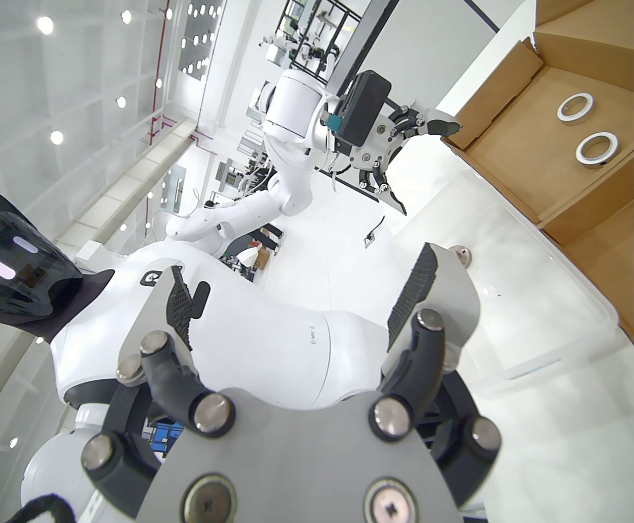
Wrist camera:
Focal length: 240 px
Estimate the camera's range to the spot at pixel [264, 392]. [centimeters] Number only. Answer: 39.1
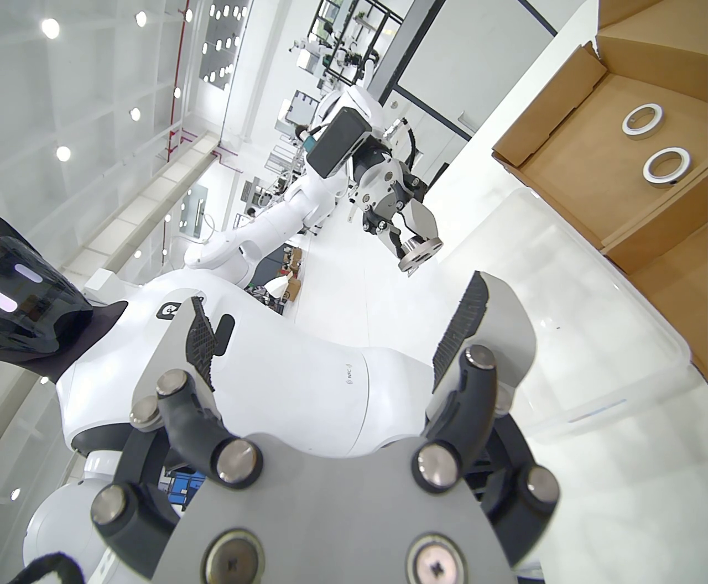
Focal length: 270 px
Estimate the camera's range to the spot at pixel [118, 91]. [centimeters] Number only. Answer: 369.8
